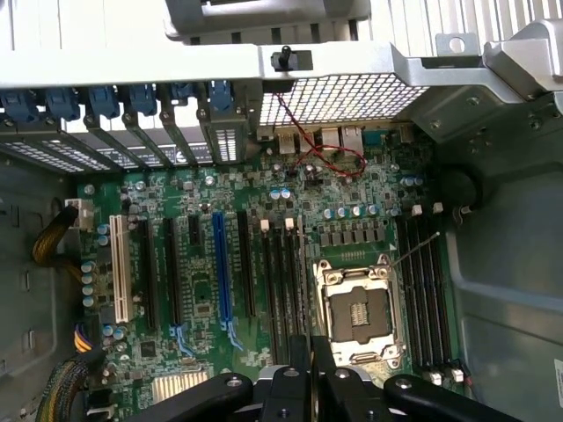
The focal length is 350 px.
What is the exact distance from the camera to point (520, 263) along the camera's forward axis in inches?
9.54

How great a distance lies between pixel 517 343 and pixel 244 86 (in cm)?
26.1

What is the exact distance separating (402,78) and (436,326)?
234 millimetres

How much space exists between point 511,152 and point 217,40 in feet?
0.89

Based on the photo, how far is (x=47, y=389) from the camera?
203 millimetres

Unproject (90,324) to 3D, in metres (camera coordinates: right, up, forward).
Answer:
(-0.148, -0.086, 0.267)

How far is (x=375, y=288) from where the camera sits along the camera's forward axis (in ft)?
1.02

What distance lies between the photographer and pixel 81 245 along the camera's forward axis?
287 millimetres

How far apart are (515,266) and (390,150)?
5.59 inches

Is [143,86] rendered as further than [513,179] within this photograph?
No

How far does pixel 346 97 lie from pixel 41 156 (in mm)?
208

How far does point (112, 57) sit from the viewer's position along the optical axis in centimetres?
15.1

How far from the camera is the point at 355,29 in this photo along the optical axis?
35.2cm

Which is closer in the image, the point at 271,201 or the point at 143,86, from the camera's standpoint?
the point at 143,86

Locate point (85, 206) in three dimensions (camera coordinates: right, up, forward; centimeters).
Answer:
(-15.6, 0.7, 27.6)

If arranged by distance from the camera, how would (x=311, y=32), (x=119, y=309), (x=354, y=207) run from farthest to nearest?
(x=311, y=32)
(x=354, y=207)
(x=119, y=309)

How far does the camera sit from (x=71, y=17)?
0.32 m

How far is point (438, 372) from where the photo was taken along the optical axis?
0.980ft

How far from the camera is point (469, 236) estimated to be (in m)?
0.30

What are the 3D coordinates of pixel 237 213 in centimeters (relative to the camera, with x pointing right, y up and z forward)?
(-3.7, 0.2, 29.9)

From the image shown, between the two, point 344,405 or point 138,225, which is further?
point 138,225

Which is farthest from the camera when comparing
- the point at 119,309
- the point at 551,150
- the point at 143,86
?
the point at 119,309

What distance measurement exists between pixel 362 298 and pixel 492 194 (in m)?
0.13
